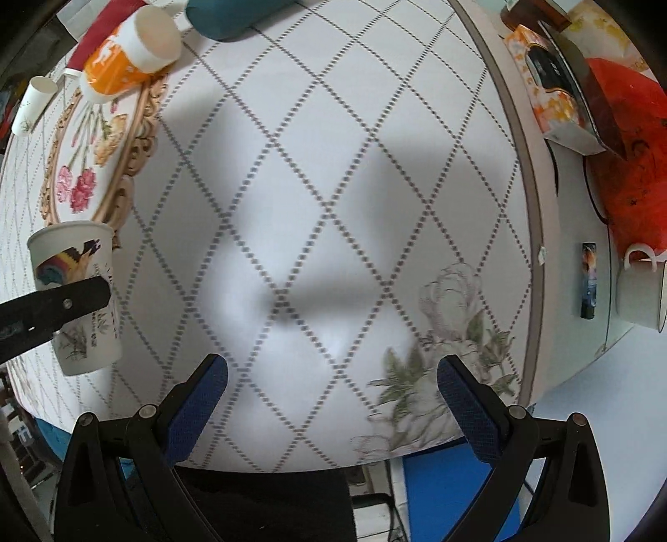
Measured from the camera, the desk at pixel column 333, row 166 is 16 cm away.
In this image, the depth of the spot at column 314, row 358 is roughly 17 cm.
The desk at pixel column 333, row 166 and the spot at column 286, row 116 sit about 5 cm from each other.
Checking the spot at column 167, row 224 against the spot at column 402, row 442, the one with less depth is the spot at column 167, row 224.
